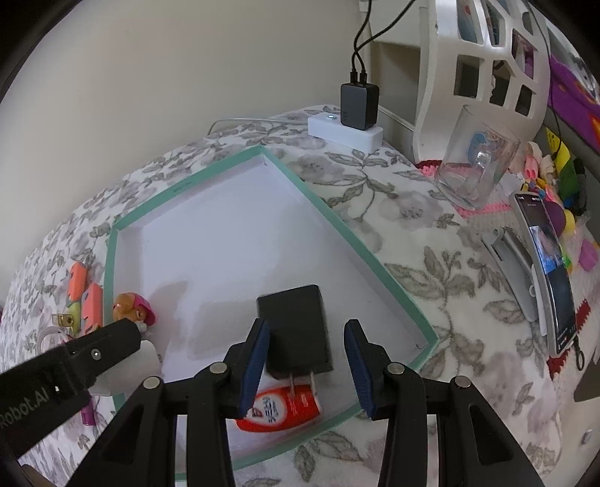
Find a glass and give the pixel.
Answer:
(476, 169)

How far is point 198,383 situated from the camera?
0.218ft

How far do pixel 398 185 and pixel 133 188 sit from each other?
17.50 inches

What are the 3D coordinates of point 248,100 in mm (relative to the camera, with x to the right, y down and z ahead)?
(-119, -350, 391)

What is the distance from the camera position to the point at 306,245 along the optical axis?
0.205 metres

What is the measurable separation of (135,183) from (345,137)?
39.1 centimetres

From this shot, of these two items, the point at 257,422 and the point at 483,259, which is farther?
the point at 483,259

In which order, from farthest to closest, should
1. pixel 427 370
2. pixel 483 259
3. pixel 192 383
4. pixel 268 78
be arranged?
pixel 268 78 > pixel 483 259 > pixel 427 370 > pixel 192 383

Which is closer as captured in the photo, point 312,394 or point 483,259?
point 312,394

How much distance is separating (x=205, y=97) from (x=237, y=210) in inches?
13.20

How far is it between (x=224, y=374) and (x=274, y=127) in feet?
1.375

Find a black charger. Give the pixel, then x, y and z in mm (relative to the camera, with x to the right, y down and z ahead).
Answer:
[296, 330], at (-4, 38, 130)

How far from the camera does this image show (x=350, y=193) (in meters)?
0.244

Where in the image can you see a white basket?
(484,56)

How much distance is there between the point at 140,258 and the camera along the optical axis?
0.734 ft

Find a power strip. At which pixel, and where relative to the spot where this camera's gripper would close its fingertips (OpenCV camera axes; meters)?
(345,131), offset (0.059, -0.228, 0.160)

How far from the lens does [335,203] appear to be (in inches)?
9.34

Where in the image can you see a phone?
(551, 274)

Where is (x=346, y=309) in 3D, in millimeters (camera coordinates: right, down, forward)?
(32, 34, 169)

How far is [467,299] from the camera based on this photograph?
0.525ft

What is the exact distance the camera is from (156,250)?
0.745 ft

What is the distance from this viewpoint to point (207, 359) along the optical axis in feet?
0.513
